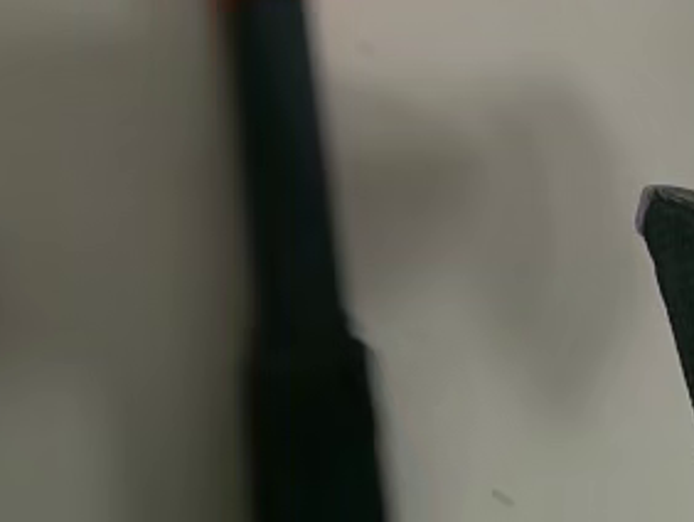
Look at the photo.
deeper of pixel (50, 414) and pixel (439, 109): Pixel (439, 109).
